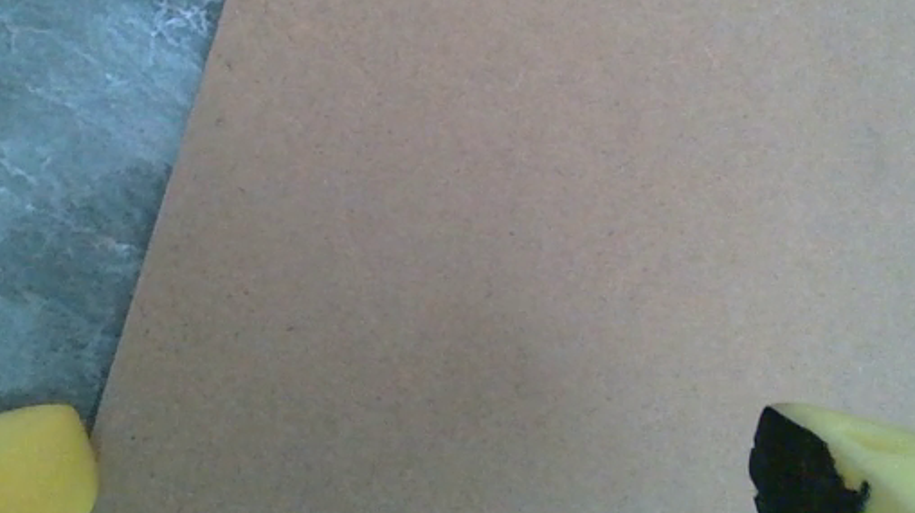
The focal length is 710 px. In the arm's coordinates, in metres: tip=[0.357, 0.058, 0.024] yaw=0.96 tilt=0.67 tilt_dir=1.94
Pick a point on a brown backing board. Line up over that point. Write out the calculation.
Brown backing board: pixel (591, 152)
Going straight down, the gripper lands at: (384, 417)
Gap right in the picture ≈ 0.038 m
Gap up in the picture ≈ 0.043 m
Picture right, in the arm's axes = (cos(yaw), sin(yaw)) = (cos(0.96), sin(0.96)) = (0.574, 0.819)
Picture up, in the arm's axes = (-sin(yaw), cos(yaw)) = (-0.819, 0.574)
Move = gap right · picture right + gap up · picture up = 0.038 · (0.574, 0.819) + 0.043 · (-0.819, 0.574) = (-0.013, 0.056) m
Target = tip + move = (0.357, 0.058) + (-0.013, 0.056) = (0.344, 0.114) m
Length of the move = √((-0.013)² + 0.056²) = 0.057 m
Lined up before the move (within 0.02 m)? 0.057 ≥ 0.02, so no
